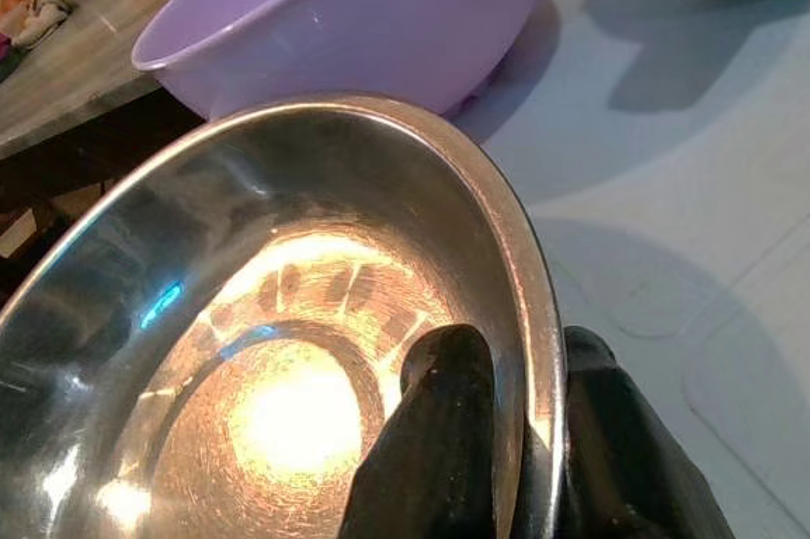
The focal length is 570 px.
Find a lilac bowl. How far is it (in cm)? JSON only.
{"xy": [229, 51], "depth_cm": 13.2}
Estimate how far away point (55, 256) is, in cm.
15.6
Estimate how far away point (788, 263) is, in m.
0.109
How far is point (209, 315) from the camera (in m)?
0.165
